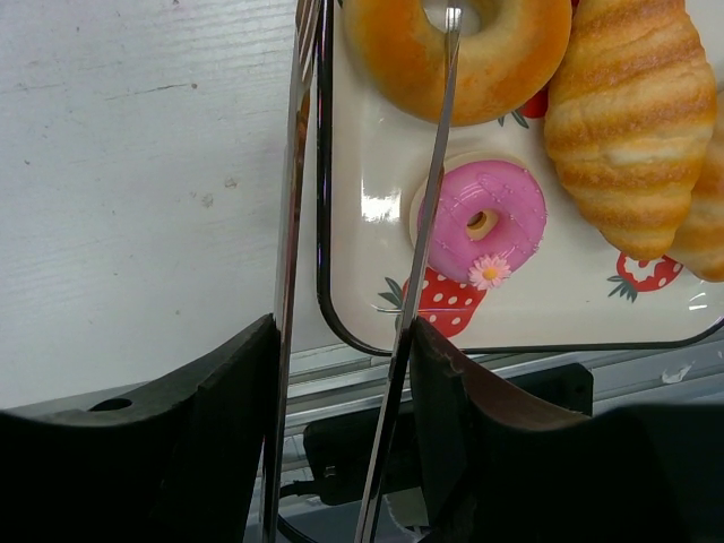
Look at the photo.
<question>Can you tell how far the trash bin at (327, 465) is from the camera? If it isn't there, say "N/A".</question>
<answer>N/A</answer>
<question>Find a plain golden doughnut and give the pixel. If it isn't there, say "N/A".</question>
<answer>(498, 68)</answer>
